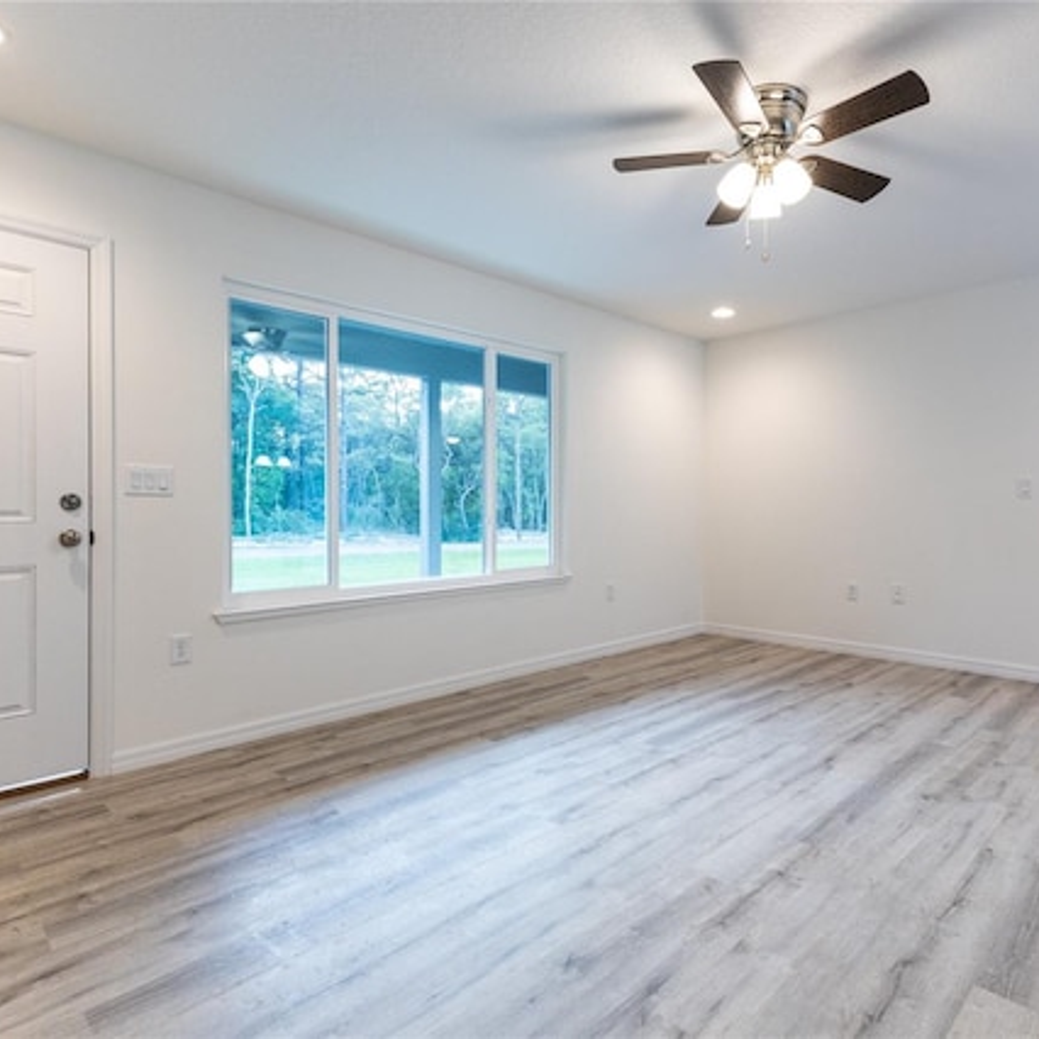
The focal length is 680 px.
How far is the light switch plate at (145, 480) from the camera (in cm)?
288.1
